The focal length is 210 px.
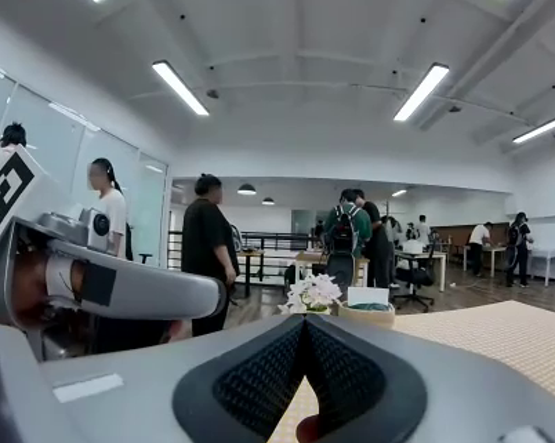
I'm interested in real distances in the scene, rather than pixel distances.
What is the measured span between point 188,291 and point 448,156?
5203 millimetres

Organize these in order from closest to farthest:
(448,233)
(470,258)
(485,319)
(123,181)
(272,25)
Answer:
1. (485,319)
2. (272,25)
3. (123,181)
4. (470,258)
5. (448,233)

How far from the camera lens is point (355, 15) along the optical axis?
176.9cm

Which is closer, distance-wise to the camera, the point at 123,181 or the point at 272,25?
the point at 272,25

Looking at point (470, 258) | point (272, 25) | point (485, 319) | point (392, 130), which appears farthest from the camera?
point (470, 258)

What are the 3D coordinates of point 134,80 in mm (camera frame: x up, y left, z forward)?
(2197, 2380, 2665)

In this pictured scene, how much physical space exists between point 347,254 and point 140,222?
11.045 ft

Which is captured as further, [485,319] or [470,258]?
[470,258]

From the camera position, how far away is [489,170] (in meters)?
3.26

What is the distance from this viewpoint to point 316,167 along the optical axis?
3.79 meters

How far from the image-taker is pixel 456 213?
176.86 inches

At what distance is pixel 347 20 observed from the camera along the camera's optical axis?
1861mm

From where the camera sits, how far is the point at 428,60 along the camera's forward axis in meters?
2.05

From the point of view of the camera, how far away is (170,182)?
4.02 meters

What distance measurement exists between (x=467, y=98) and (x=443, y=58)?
1.03 m

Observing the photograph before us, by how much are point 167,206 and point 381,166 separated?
428.9cm

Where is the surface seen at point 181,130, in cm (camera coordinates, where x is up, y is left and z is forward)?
(191.0, 209.6, 410.9)

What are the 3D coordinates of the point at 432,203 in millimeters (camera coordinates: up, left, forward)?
(454, -4287, 4833)

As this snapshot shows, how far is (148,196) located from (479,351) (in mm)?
4369

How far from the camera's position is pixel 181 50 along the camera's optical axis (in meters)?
2.30

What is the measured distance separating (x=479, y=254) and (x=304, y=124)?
5.21 metres

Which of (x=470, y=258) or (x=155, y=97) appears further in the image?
(x=470, y=258)

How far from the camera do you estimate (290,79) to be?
3109mm
